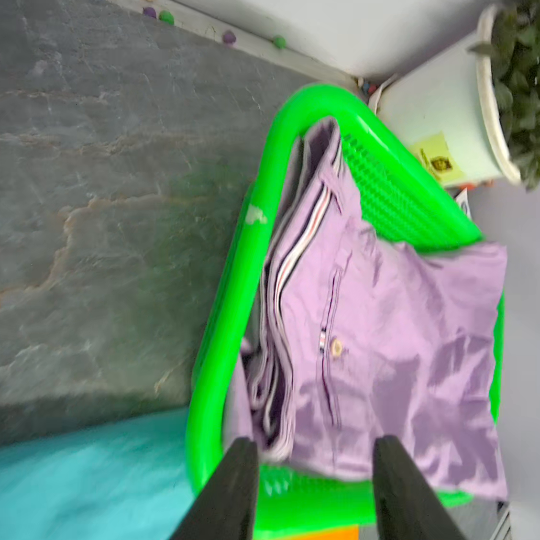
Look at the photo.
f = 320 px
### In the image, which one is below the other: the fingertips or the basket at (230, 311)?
the fingertips

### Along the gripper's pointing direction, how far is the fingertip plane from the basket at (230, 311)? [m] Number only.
0.07

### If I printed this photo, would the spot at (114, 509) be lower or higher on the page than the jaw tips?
lower

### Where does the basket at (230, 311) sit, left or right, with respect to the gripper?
left

